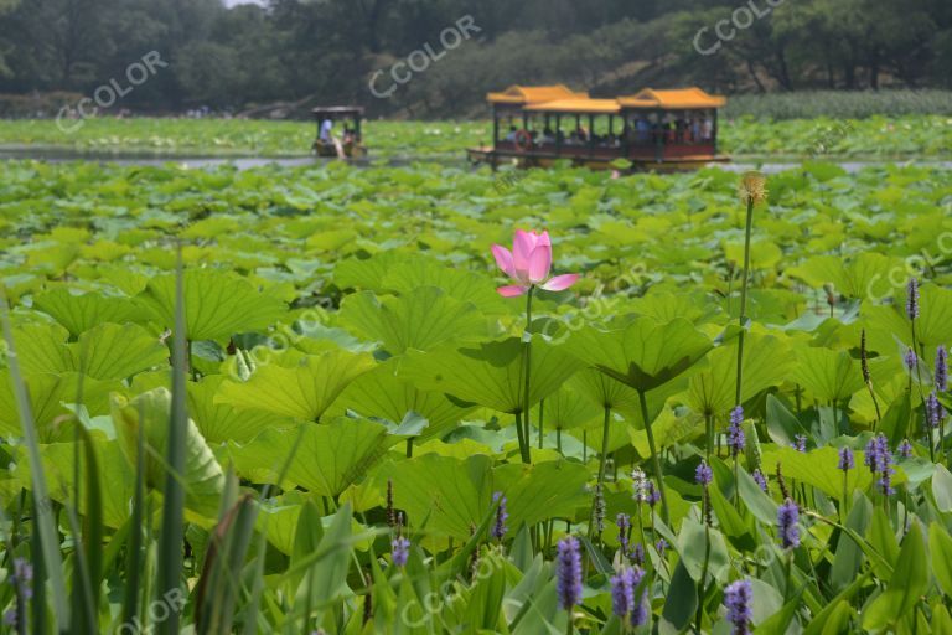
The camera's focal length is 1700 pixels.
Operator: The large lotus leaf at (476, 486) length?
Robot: About 1.7 ft.
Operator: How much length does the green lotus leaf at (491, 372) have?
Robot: About 1.5 ft.
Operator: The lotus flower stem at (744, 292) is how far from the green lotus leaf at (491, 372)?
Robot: About 2.2 ft.
